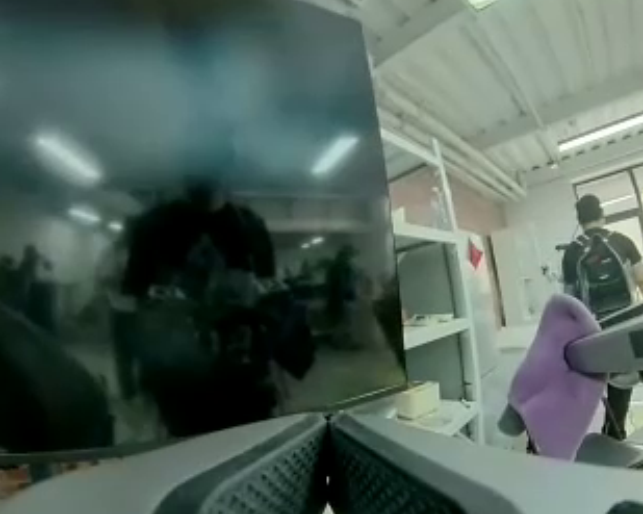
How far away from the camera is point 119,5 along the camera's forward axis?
0.359m

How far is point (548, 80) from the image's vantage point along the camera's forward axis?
7.598ft

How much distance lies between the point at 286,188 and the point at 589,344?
1.339ft

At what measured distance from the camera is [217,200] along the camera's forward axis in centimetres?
41.2

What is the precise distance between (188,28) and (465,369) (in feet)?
5.685

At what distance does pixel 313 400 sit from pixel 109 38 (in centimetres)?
61.6

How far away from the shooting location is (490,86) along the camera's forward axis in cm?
243.5

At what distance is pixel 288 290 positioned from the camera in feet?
1.461

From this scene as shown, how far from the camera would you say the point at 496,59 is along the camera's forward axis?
6.896ft

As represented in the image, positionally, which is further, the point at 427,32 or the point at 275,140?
the point at 427,32

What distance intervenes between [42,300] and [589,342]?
1.765 ft

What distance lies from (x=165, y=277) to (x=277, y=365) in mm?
192

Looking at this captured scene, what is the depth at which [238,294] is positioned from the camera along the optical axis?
1.351 feet

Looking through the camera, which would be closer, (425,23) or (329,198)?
(329,198)

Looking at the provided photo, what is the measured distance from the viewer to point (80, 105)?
1.087 ft

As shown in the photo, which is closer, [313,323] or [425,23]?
[313,323]

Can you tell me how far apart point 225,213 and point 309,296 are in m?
0.168

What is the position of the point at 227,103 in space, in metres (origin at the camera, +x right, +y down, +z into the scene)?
(-0.139, -0.230, 0.431)

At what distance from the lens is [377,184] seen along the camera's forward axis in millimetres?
542

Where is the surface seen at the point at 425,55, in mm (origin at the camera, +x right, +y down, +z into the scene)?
(786, -1532, 2077)

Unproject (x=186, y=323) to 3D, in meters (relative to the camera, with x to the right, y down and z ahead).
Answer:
(-0.172, 0.085, 0.377)

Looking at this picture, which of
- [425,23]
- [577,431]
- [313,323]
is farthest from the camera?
[425,23]

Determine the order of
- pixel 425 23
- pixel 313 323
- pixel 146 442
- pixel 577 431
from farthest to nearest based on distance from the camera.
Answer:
pixel 425 23, pixel 313 323, pixel 146 442, pixel 577 431
